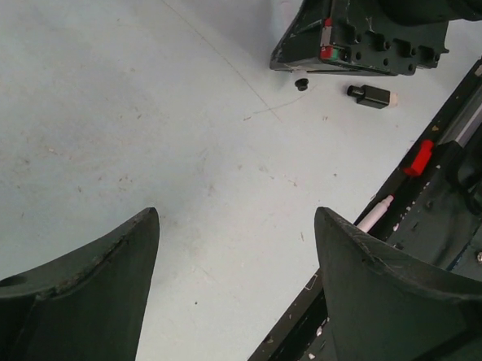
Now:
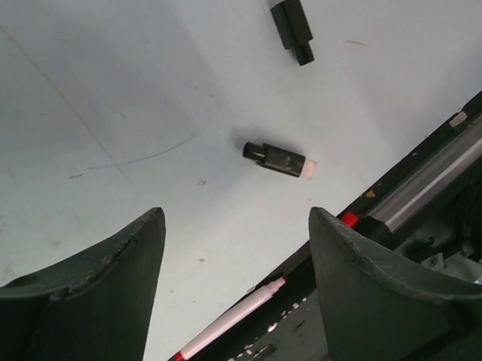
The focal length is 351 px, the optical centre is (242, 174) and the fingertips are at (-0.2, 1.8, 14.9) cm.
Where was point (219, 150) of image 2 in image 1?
[332, 95]
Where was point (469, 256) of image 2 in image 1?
out of view
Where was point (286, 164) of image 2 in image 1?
[378, 98]
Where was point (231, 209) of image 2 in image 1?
[347, 136]
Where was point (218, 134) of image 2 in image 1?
[330, 84]
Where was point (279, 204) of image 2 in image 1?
[378, 130]
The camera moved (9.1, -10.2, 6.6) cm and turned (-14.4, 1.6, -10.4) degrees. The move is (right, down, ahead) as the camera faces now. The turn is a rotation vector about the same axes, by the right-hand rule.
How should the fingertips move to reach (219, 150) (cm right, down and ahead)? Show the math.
Match in image 1: (332, 95)
Lens distortion: small
With the camera's turn undone = (332, 95) rotated by (14.4, -1.6, 10.4) degrees = (351, 15)
Disparity in y = 15 − 150 = -135 px
Pixels from centre = 15 − 174 = -159 px
Depth = (focal length × move down − pixels from centre × move ahead) ÷ disparity = (351 × (-10.2) − (-159) × 6.6) ÷ (-135) = (-3580.2 − (-1049.4)) ÷ (-135) = -2530.8 ÷ (-135) = 18.7 cm
Right of the camera = (x − centre x) × depth ÷ focal length = (219 − 242) × 18.7 ÷ 351 = -1.2 cm
Down from the camera = (y − centre y) × depth ÷ focal length = (150 − 174) × 18.7 ÷ 351 = -1.3 cm
From the fingertips = (right, down, depth) − fingertips = (-1.2, -1.3, 18.7) − (-0.2, 1.8, 14.9) = (-1.0, -3.1, 3.8) cm
Between the fingers? no
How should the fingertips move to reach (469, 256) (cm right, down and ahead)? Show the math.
Match in image 1: out of view, so can't triangulate
Depth by eye ≈ 23.8 cm
Right of the camera ≈ 15.5 cm
Down from the camera ≈ 5.7 cm
From the fingertips = (right, down, depth) − fingertips = (15.5, 5.7, 23.8) − (-0.2, 1.8, 14.9) = (15.7, 3.9, 8.9) cm
Between the fingers? no
